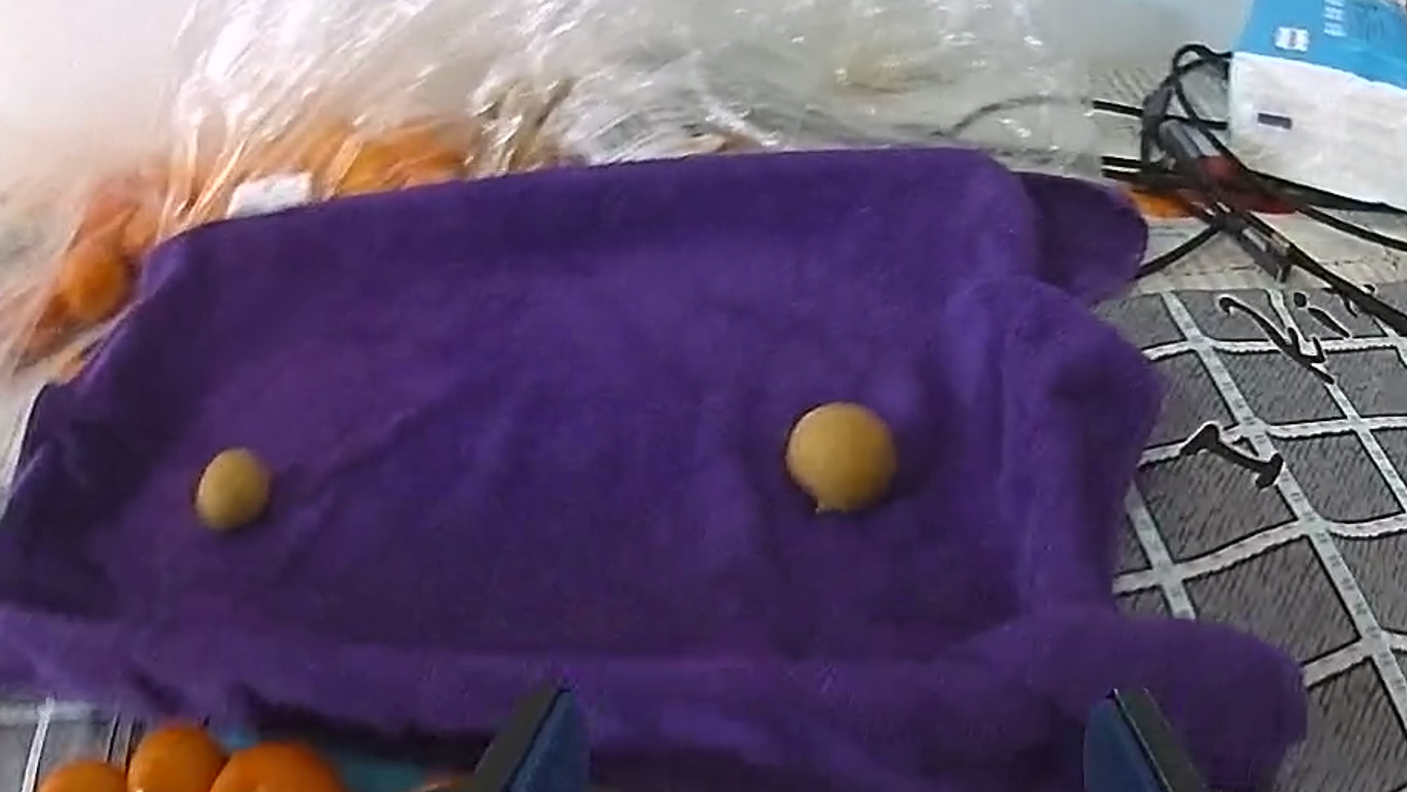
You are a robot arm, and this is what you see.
Question: What does the yellow-green fruit at pixel [838, 451] measure across?
A. 0.065m
B. 0.043m
C. 0.028m
Answer: C

Question: How do the purple towel and the yellow-green fruit at pixel [838, 451] compare, which is closer to the camera?
A. the yellow-green fruit
B. the purple towel
Answer: A

Question: Roughly how far is the blue-and-white box at pixel [1323, 85] from the purple towel at pixel [524, 403] in the actual scene?
A. 0.477m
B. 0.225m
C. 0.328m
D. 0.154m
Answer: C

